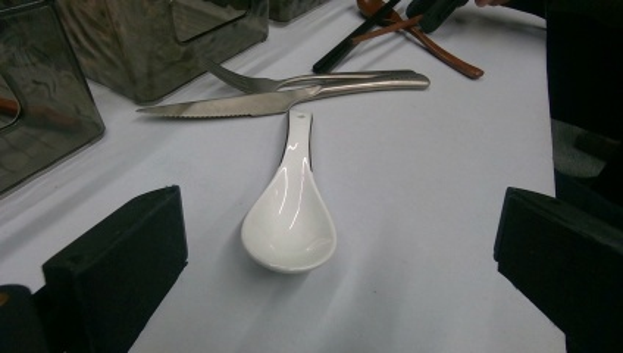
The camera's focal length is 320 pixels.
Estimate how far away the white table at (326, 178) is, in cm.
19.5
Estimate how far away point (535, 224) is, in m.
0.07
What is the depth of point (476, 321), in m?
0.14
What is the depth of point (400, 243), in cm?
16.8
